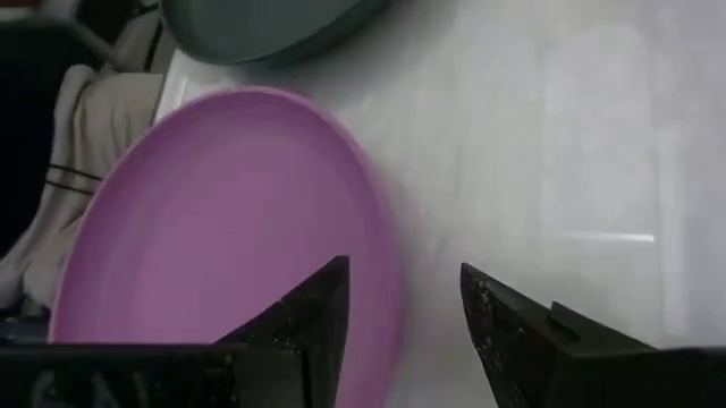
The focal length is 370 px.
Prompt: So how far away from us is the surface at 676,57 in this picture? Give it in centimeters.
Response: Around 13.2 centimeters

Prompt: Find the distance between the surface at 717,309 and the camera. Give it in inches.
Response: Around 4.3 inches

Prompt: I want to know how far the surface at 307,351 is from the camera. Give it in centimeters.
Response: Around 6.1 centimeters

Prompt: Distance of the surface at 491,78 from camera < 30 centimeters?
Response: Yes

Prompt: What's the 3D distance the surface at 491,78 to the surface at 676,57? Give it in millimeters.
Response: Around 65 millimeters

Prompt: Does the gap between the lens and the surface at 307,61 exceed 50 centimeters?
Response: No

